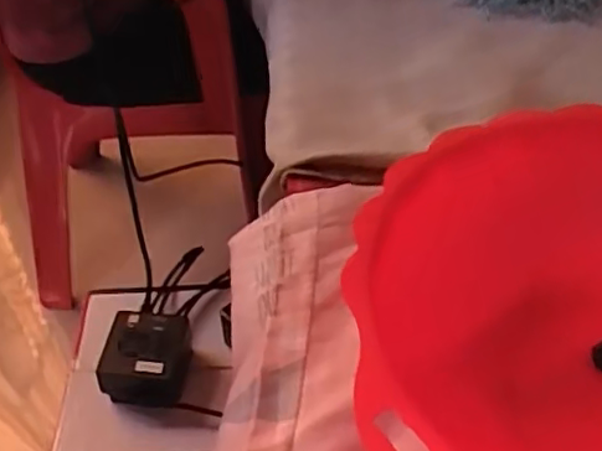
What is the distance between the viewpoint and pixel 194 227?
123.2 centimetres

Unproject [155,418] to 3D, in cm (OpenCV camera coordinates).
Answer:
(-13.8, 18.3, 70.7)

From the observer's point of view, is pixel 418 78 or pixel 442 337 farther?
pixel 418 78

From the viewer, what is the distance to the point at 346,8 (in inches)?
23.87

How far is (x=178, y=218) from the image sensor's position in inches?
48.22

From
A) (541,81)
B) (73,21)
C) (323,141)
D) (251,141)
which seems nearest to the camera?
(323,141)

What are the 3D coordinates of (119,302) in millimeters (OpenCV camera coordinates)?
(-197, 84, 810)

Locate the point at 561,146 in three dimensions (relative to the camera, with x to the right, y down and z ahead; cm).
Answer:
(13.2, -4.0, 37.3)

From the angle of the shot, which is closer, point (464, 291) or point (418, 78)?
point (464, 291)

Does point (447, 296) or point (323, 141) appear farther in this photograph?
point (323, 141)

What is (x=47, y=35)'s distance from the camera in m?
0.731

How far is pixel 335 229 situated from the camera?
42.2 centimetres

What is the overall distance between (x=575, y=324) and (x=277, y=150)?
8.99 inches

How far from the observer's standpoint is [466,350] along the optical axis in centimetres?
34.6

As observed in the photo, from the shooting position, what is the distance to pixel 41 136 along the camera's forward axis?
0.908 m

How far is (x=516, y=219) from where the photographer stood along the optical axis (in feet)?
1.223

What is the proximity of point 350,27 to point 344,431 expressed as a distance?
1.172 feet

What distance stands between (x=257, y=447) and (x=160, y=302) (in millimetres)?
499

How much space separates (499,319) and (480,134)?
93 millimetres

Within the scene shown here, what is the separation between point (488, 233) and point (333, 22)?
0.918 feet

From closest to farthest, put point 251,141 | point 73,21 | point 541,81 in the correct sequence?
point 541,81, point 73,21, point 251,141

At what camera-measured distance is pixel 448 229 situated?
0.362 meters

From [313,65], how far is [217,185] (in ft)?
2.098
